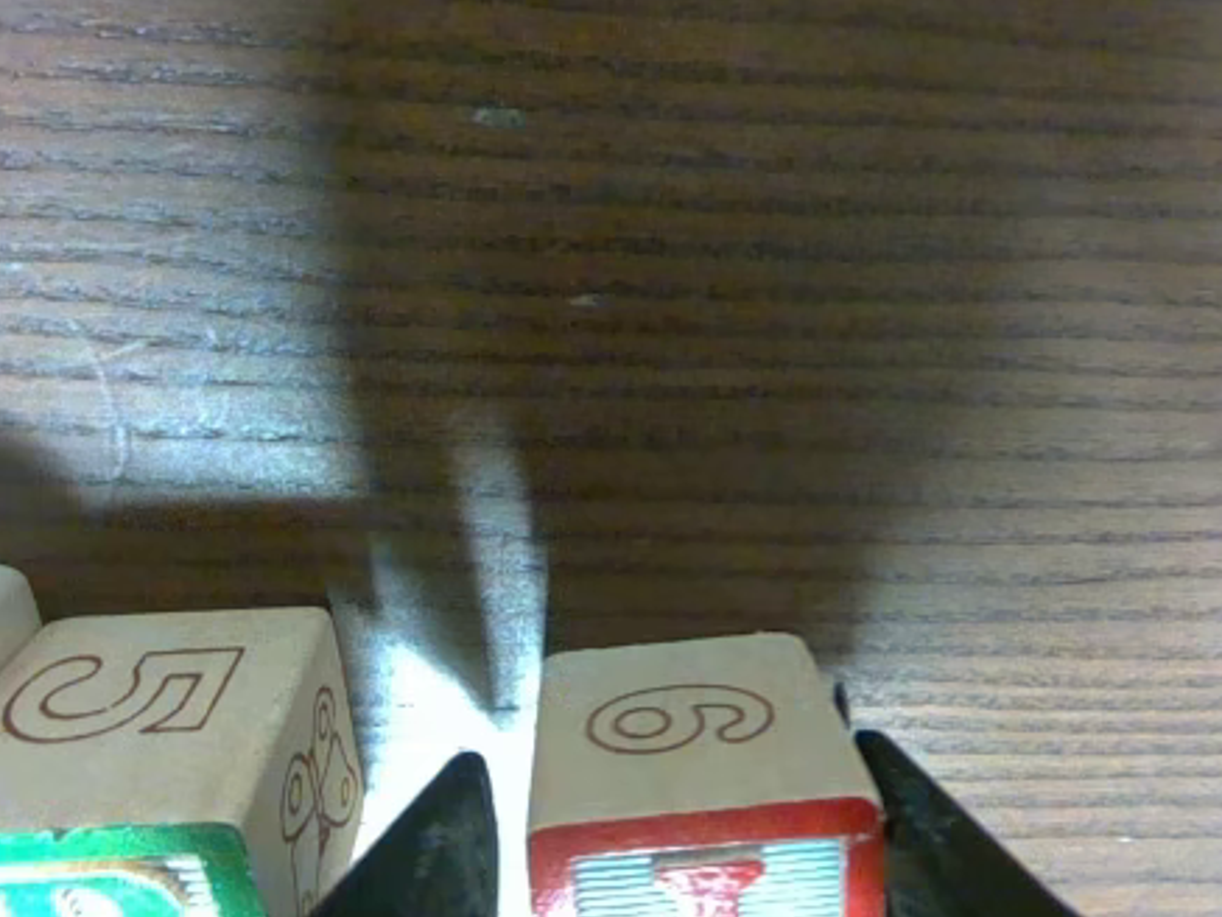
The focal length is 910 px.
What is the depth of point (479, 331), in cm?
8.5
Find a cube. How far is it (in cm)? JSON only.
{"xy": [706, 814], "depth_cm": 7.5}
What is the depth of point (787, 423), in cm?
9.2
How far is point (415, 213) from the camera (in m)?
0.080
